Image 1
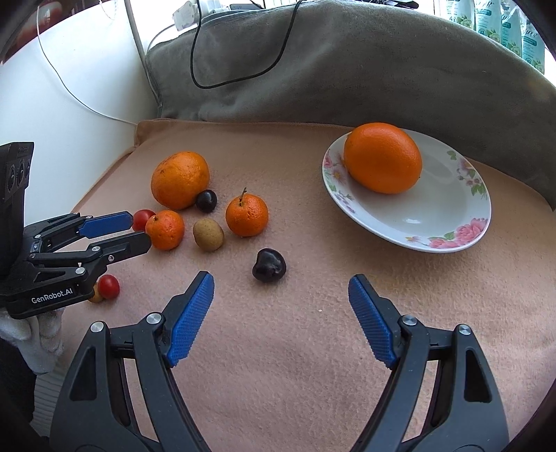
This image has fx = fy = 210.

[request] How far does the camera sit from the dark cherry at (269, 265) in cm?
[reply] 14.8 centimeters
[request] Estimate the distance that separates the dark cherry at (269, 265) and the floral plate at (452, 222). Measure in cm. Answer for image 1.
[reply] 16.3 centimeters
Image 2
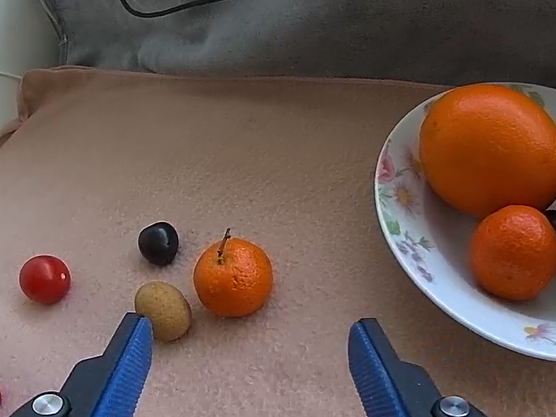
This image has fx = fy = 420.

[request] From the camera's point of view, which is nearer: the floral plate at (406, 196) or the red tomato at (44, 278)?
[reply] the floral plate
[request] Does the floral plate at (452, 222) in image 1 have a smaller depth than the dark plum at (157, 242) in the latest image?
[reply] yes
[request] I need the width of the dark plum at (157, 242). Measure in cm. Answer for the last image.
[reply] 2.4 centimeters
